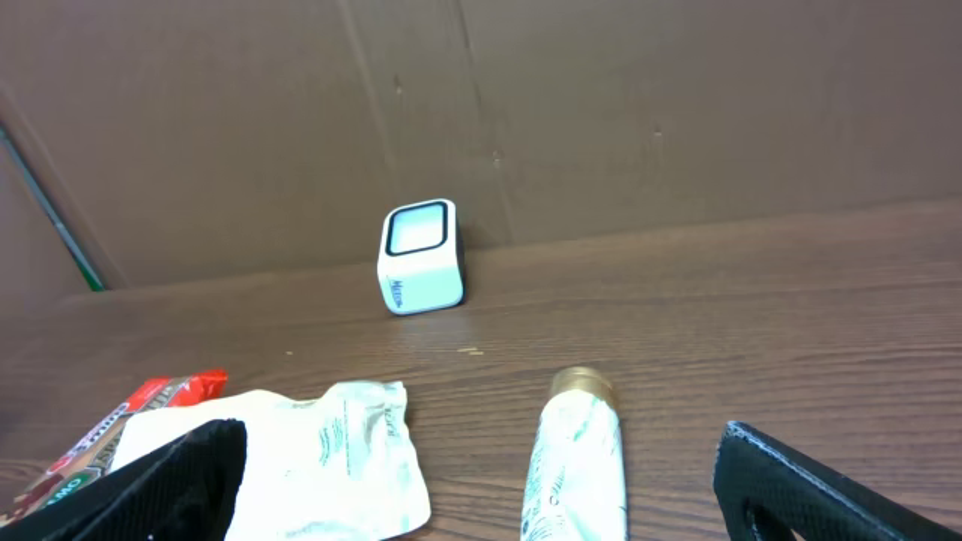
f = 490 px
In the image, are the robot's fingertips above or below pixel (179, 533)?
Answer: Above
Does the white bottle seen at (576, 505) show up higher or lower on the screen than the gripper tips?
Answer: Lower
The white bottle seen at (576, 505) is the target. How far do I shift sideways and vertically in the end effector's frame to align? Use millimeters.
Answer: 49 mm right, 135 mm down
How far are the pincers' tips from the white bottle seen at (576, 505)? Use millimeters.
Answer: Approx. 174 mm
